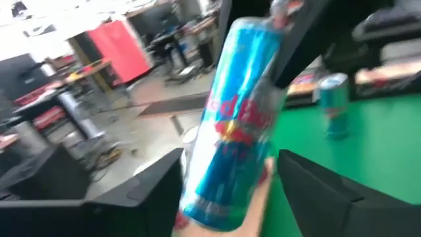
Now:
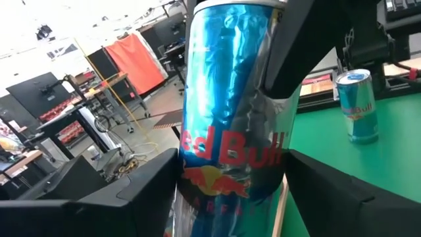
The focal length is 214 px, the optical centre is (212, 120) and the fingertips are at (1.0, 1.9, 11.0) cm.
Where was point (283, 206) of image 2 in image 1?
[268, 190]
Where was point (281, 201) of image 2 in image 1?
[267, 186]
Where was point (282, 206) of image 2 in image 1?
[266, 190]
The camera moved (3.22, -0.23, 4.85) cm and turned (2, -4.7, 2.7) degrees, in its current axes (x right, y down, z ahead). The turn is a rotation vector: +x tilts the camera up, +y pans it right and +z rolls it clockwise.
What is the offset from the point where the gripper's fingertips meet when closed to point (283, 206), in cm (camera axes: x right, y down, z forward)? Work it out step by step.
Same point in image 1: (268, 190)
Lens distortion: small
With the camera's turn undone = (268, 190) rotated by (-2, 4.7, -2.7) degrees = (292, 197)
Parallax in x = 292 - 283 = 9 px, too small to triangulate
Depth by eye ≈ 33.0 cm
Right of the camera ≈ 11.1 cm
Down from the camera ≈ 13.4 cm
Offset = (right, down, depth) - fingertips = (11.1, 13.4, 33.0) - (1.0, 1.9, 11.0) = (10.1, 11.5, 22.0) cm
Would the fingertips close on that exact spot? no
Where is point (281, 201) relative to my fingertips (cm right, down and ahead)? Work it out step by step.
Same point in image 1: (267, 186)
Lens distortion: small
With the camera's turn undone = (267, 186) rotated by (-2, 4.7, -2.7) degrees = (290, 193)
Parallax in x = 290 - 281 = 9 px, too small to triangulate
Depth by eye ≈ 33.1 cm
Right of the camera ≈ 10.8 cm
Down from the camera ≈ 12.7 cm
Offset = (right, down, depth) - fingertips = (10.8, 12.7, 33.1) - (1.0, 1.9, 11.0) = (9.8, 10.8, 22.1) cm
Would the fingertips close on that exact spot? no
